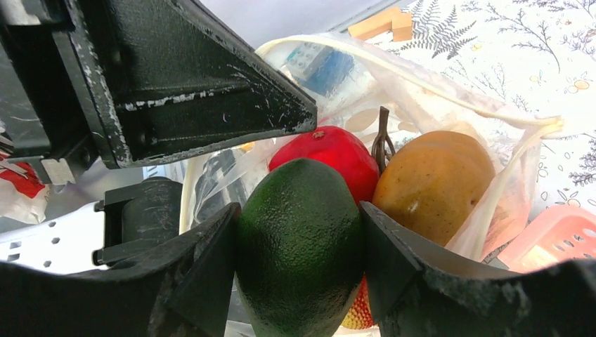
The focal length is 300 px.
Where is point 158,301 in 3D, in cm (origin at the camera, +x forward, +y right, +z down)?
(6.2, -2.9, 2.7)

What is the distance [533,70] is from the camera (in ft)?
1.13

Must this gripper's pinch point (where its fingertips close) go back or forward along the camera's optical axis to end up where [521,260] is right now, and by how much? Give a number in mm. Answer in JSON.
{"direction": "forward", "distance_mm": 62}

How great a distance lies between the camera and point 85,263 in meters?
0.23

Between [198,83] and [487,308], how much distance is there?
0.365ft

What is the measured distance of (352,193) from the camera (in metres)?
0.18

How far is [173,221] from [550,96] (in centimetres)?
40.4

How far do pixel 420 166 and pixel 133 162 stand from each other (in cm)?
13.0

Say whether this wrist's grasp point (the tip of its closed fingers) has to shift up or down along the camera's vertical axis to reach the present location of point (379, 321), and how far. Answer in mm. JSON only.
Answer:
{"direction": "down", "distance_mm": 34}

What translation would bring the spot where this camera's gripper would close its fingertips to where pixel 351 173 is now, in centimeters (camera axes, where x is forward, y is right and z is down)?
(3.0, 3.0, -1.7)

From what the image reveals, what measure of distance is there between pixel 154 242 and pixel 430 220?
0.20 meters

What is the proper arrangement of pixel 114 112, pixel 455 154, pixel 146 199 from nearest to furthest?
1. pixel 114 112
2. pixel 455 154
3. pixel 146 199

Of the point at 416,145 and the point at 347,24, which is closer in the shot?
the point at 416,145

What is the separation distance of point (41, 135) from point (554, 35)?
0.48m

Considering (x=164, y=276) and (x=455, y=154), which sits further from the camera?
(x=455, y=154)

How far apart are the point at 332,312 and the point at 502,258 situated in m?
0.16

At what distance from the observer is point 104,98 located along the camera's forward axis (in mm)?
100

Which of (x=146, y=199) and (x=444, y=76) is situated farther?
(x=444, y=76)

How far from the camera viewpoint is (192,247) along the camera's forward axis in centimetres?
8.9

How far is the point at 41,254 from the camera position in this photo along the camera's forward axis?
0.24 meters

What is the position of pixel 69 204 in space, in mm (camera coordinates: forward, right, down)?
(508, -392, 55)

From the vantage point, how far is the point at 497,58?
0.36m

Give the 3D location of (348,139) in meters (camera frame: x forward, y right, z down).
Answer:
(0.190, 0.030, -0.020)

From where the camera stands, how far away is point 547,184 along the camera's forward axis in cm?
29.2

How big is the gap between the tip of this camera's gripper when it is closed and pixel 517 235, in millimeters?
173

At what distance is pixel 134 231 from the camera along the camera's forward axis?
0.810ft

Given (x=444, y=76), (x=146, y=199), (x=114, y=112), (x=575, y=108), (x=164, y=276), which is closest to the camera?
(x=164, y=276)
